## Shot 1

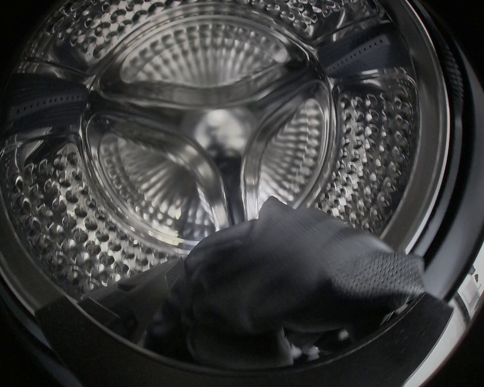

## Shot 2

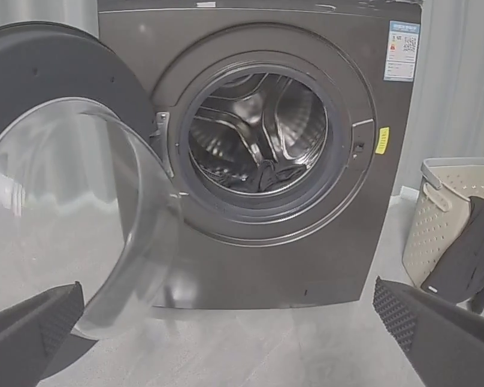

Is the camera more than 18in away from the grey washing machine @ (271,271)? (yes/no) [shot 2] yes
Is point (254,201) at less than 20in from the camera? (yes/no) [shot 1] yes
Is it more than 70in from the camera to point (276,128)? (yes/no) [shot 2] no
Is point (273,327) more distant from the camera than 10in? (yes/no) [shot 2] yes
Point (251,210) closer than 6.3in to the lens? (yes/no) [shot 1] no
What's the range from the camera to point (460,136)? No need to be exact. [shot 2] 50in
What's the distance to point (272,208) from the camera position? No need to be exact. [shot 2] 26in
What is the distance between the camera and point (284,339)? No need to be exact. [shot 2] 30in
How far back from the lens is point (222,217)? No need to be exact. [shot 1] 10in
